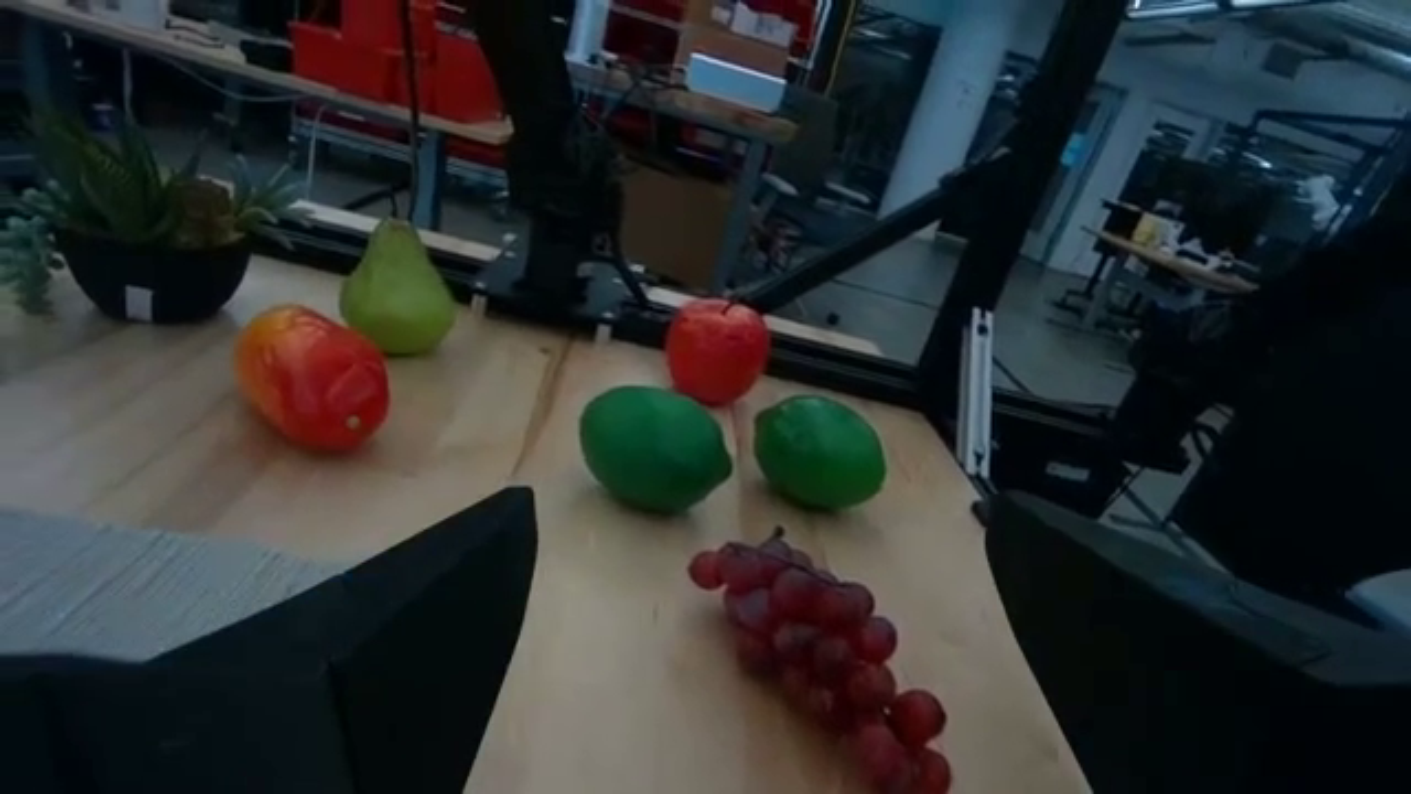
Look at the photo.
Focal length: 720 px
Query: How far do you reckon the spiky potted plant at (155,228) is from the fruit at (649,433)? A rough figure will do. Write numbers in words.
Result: three hundred eighteen millimetres
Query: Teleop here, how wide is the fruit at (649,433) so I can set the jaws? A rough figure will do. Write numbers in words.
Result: sixty-eight millimetres
